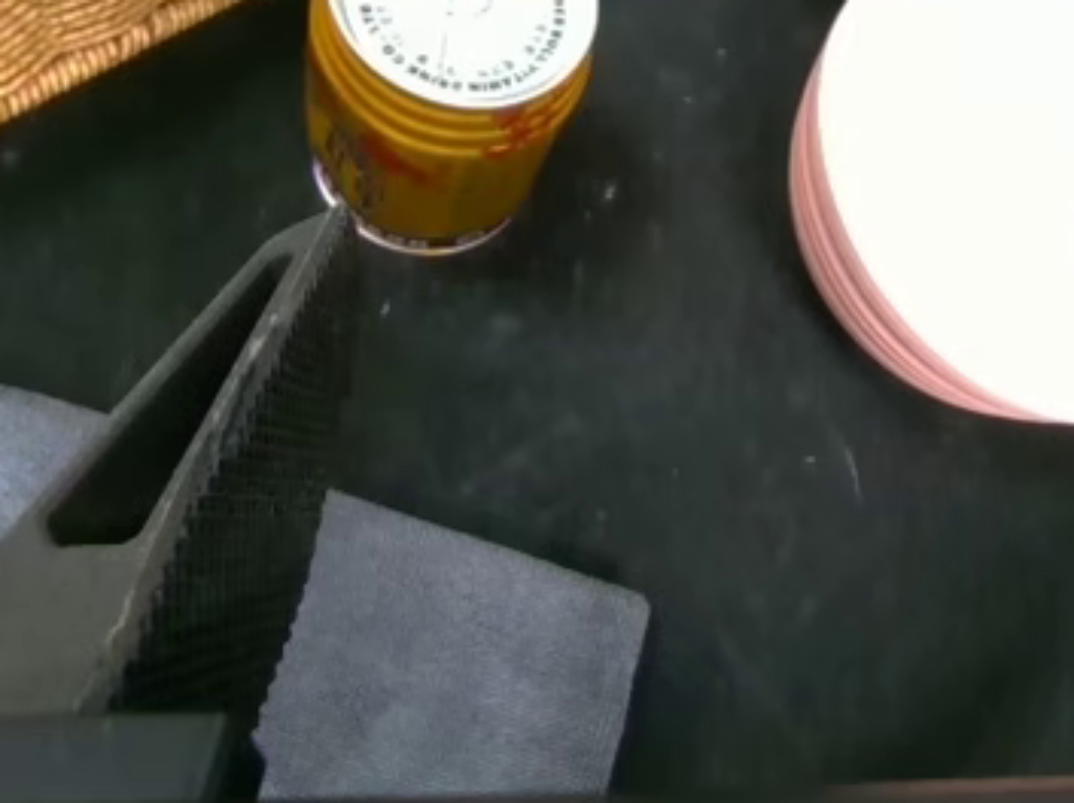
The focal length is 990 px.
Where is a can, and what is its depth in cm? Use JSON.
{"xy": [454, 13], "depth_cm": 20.7}
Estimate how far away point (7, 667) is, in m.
0.065
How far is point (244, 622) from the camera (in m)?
0.083
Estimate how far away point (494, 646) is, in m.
0.236
